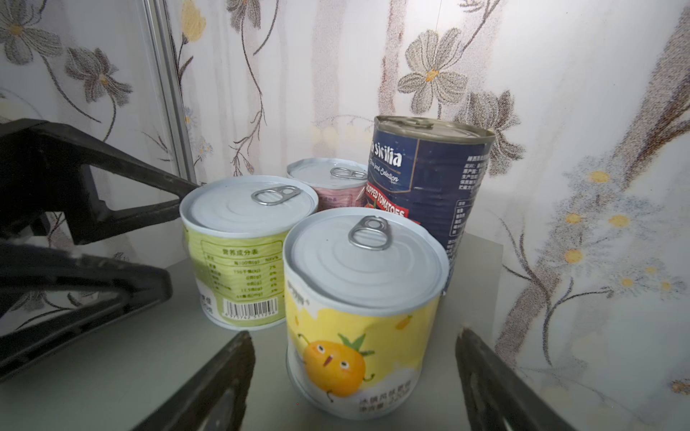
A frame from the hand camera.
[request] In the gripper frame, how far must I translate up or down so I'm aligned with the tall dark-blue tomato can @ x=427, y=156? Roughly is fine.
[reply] up by 54 millimeters
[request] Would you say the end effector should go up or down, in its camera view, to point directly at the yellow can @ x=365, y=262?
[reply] up
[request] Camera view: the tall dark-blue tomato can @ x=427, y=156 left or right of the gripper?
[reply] right
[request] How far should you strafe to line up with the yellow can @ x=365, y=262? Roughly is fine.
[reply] right by 6 millimeters
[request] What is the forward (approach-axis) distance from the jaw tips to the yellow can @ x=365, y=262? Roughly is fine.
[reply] 24 millimeters
